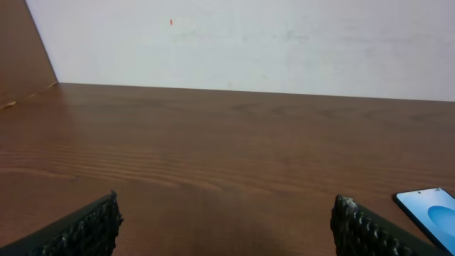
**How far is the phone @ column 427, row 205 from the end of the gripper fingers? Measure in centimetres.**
32.5 centimetres

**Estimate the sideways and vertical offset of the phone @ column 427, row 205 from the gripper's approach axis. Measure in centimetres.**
25.2 centimetres to the right, 14.3 centimetres down

